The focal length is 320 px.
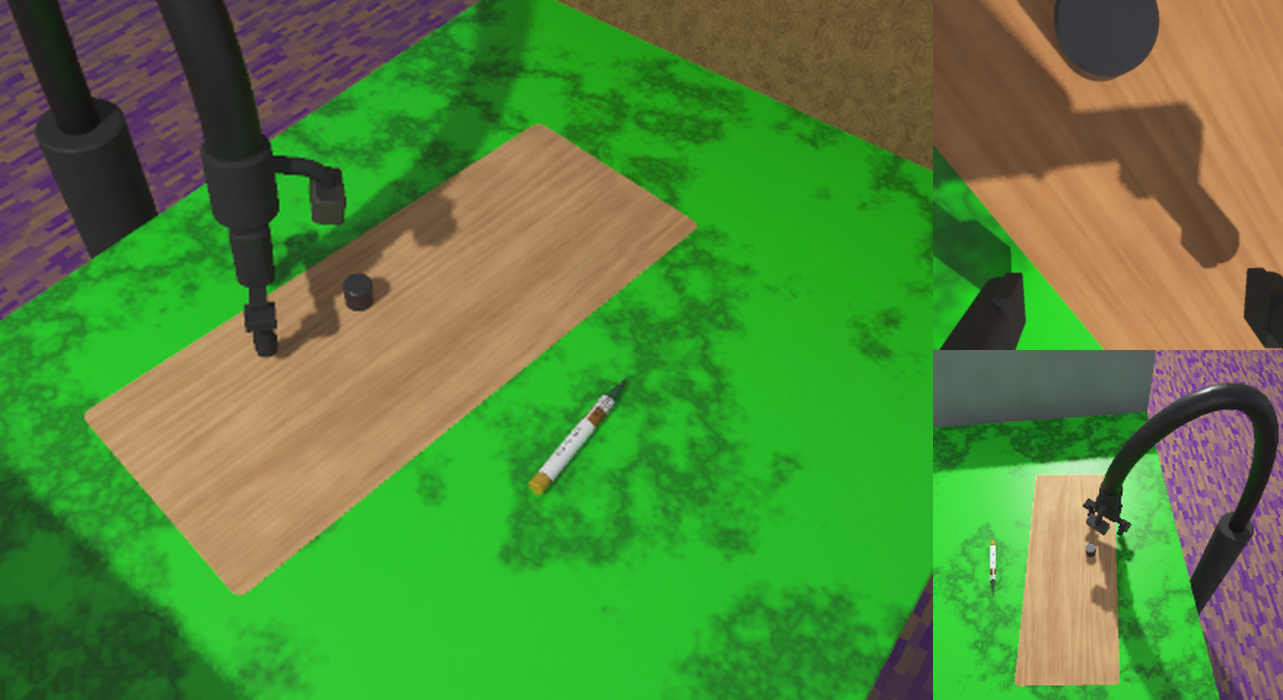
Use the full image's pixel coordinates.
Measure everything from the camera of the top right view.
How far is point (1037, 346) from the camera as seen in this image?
12.5 centimetres

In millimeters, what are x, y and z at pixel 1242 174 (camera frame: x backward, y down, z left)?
(-118, 0, -49)

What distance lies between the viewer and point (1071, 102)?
10.5 cm

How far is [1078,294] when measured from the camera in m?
0.121

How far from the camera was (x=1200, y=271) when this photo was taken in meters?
0.125

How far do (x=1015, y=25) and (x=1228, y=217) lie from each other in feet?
0.325

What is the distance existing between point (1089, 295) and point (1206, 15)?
107mm

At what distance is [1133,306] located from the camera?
0.125 meters

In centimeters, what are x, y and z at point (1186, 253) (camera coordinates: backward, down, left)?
(-12.2, 3.0, -3.0)

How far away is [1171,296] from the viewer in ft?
0.413

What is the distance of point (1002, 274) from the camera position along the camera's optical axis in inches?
4.59

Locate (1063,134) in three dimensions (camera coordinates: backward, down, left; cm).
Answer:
(-10.7, -1.4, 1.5)

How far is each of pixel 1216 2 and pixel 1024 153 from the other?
0.080 m

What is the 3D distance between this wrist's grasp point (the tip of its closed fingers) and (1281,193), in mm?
67

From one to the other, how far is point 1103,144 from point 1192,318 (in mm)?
80

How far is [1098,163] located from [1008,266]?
0.050 metres

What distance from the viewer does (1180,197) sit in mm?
117

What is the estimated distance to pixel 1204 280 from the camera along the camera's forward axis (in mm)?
126

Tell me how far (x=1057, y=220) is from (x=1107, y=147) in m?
0.031
